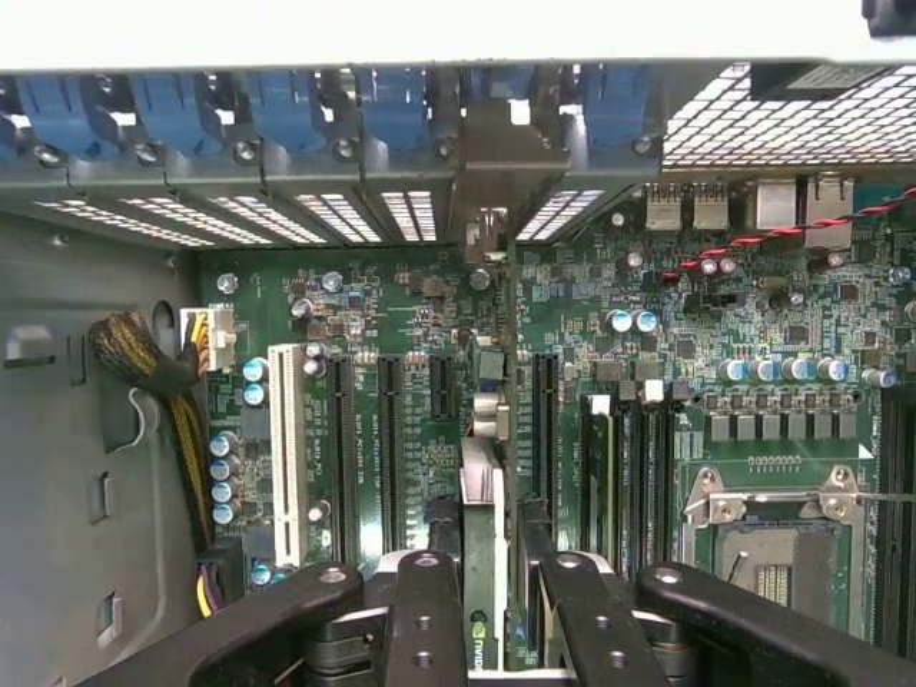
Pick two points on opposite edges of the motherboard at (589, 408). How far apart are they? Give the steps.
Actual size ≈ 28.0 cm
Edge pixels: (210, 385), (900, 427)
Size in the image = √((900 − 210)² + (427 − 385)²) = 691 px
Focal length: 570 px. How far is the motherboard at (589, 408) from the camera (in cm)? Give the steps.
Distance = focal length × actual size / size in the image = 570 × 28.0 / 691 = 23.1 cm
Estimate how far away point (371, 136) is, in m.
0.114
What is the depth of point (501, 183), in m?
0.125
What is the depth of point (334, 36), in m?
0.074
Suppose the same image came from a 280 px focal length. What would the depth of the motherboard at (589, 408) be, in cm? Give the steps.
Distance = focal length × actual size / size in the image = 280 × 28.0 / 691 = 11.3 cm
